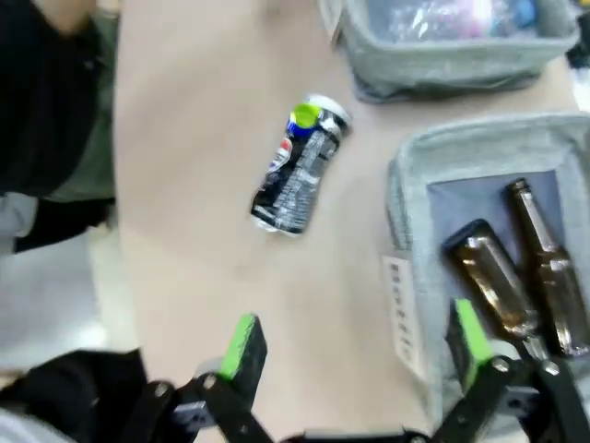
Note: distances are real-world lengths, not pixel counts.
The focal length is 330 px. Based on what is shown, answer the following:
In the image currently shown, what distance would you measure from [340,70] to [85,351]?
776 mm

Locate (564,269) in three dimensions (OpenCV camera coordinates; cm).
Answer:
(25.6, 4.0, 24.3)

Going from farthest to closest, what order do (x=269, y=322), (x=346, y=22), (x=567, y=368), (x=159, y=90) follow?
(x=159, y=90) > (x=269, y=322) > (x=346, y=22) > (x=567, y=368)

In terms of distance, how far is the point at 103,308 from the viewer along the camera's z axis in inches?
58.75

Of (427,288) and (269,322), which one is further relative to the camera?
(269,322)

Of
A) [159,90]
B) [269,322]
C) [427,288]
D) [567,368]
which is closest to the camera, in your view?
[567,368]

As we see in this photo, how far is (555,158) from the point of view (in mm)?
270

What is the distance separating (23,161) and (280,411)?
48.9 cm

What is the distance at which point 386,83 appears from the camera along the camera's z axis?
28.3 centimetres

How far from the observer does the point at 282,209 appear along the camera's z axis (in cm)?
29.8

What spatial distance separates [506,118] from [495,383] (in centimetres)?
23.0

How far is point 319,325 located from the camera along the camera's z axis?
13.65 inches

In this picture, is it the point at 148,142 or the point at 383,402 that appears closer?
the point at 383,402

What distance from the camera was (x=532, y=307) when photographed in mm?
252

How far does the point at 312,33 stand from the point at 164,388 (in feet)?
1.24

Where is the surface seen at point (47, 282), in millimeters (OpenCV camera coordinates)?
(-1485, 337, 1596)

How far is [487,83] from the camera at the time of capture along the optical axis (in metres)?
0.26

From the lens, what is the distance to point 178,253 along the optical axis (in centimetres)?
38.6

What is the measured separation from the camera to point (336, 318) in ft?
1.12

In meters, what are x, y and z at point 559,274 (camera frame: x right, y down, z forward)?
(0.249, 0.045, 0.244)

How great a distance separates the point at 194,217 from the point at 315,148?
171 mm

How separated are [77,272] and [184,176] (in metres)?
1.58
